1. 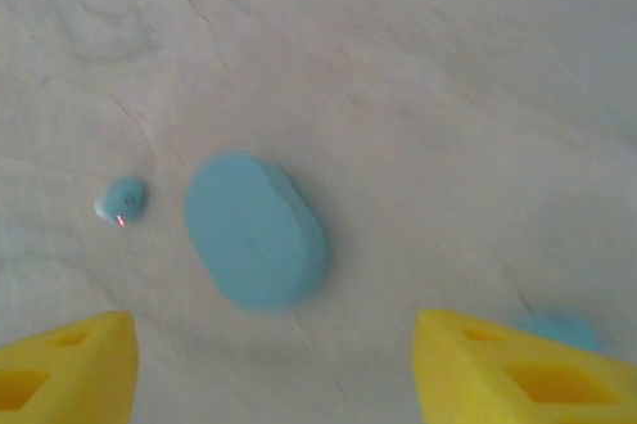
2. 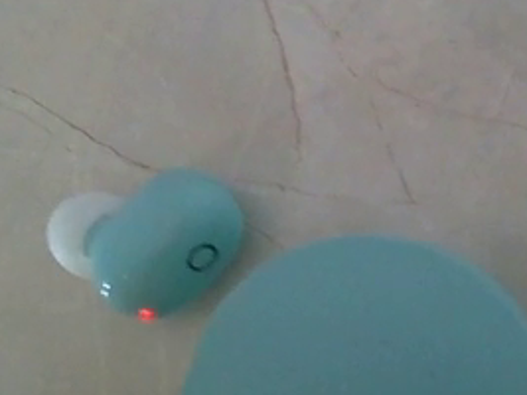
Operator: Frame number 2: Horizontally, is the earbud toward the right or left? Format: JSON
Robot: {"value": "left"}
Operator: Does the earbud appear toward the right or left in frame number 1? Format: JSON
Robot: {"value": "left"}
